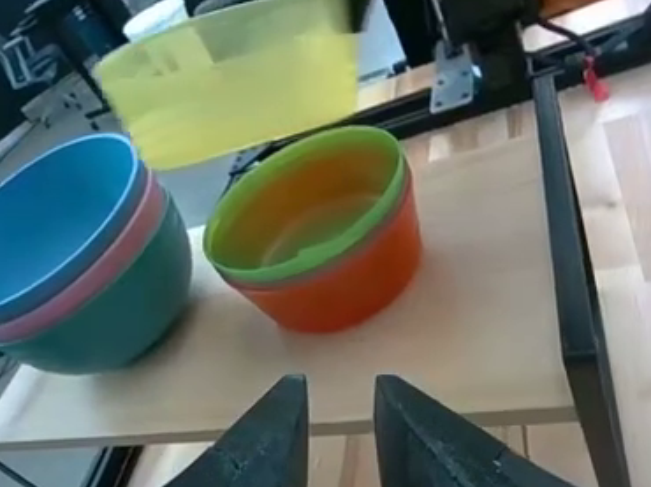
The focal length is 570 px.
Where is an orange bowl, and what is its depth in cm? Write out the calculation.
Pixel: (322, 303)
Edge pixels: (270, 315), (418, 227)
Apparent size = √((418 - 270)² + (315 - 227)²) = 172 px
Real size ≈ 9.0 cm
Depth = focal length · real size / apparent size = 570 · 9.0 / 172 = 29.8 cm
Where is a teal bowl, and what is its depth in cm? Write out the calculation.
Pixel: (102, 336)
Edge pixels: (40, 368), (188, 247)
Apparent size = √((188 - 40)² + (368 - 247)²) = 191 px
Real size ≈ 11.5 cm
Depth = focal length · real size / apparent size = 570 · 11.5 / 191 = 34.3 cm
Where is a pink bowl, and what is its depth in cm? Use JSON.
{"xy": [36, 320], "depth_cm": 30.7}
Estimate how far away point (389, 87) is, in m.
0.812
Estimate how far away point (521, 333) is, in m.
0.249
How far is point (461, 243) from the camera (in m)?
0.307
